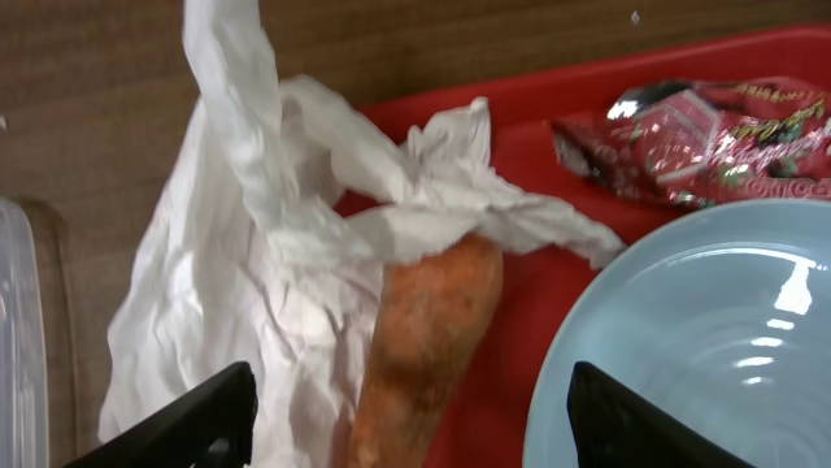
Prompt: In the camera image, if the gripper moves a little to the right, is it moving toward or away from the white tissue at pixel column 255, row 286?
Response: away from

Prompt: Camera's view: is rightward or leftward the way to push the red snack wrapper at pixel column 699, row 143 so it ends up touching the white tissue at pixel column 255, row 286?
Response: leftward

Prompt: To grab the red snack wrapper at pixel column 699, row 143, should the operator jog the gripper to the left or right, as seen in the camera image?
Response: right

Prompt: Trimming one side off the image so that the part of the pale blue plate at pixel column 699, row 320 is cut out, which side goes, the right or left?
Response: right

Prompt: Swinging the camera left or right would put the pale blue plate at pixel column 699, row 320 farther from the centre of view. Which is it?
Response: left

